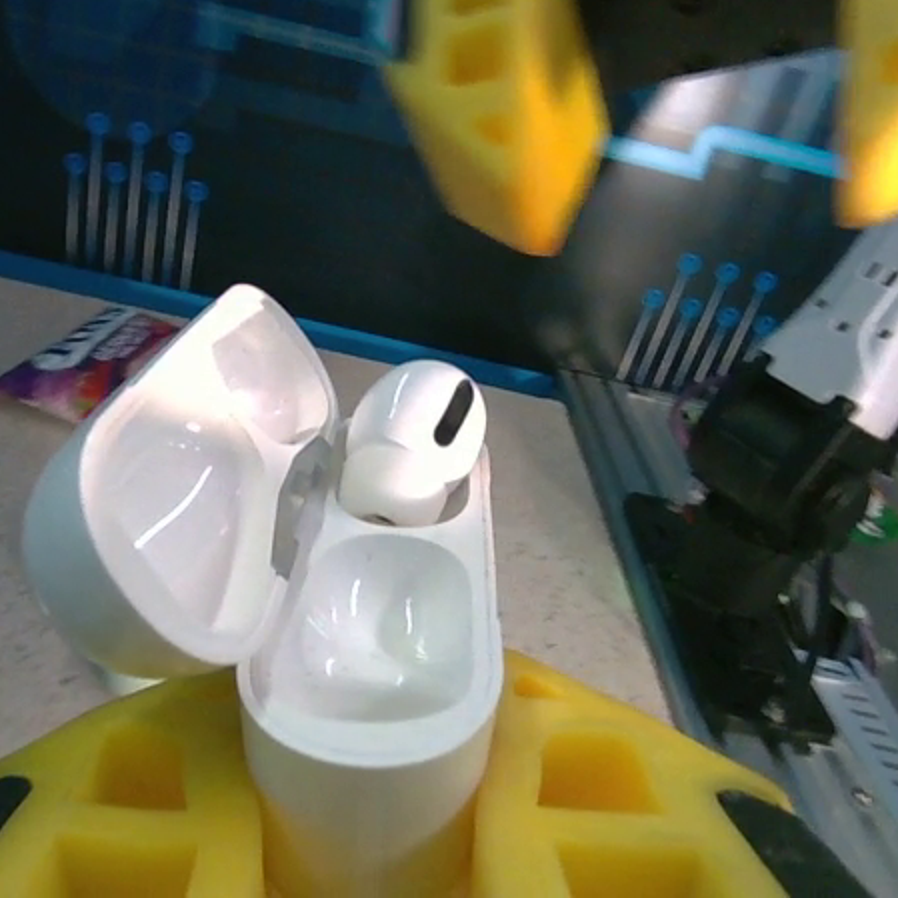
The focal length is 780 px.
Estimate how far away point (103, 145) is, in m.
0.681
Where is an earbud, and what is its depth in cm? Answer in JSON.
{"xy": [415, 433], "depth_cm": 8.8}
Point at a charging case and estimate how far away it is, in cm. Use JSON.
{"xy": [193, 547], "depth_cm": 6.2}
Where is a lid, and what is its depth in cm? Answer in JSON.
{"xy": [163, 513], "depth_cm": 6.1}
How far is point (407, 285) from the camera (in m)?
0.723
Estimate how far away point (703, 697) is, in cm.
40.1
